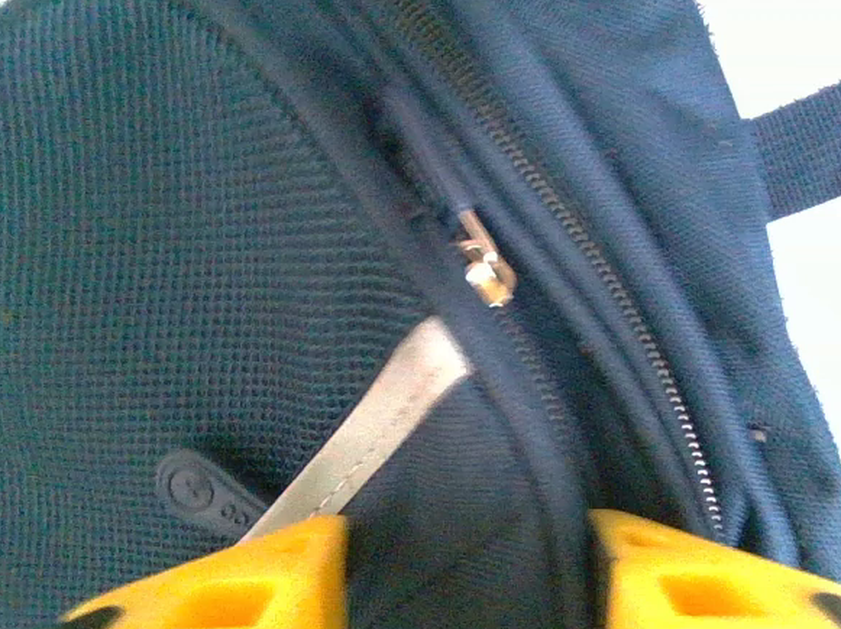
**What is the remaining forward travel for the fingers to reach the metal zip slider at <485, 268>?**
1.0 cm.

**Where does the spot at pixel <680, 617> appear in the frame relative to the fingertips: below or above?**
Below.

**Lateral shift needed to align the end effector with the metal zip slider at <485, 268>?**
Right 0.3 cm.

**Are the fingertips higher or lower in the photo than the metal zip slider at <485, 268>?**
Lower.

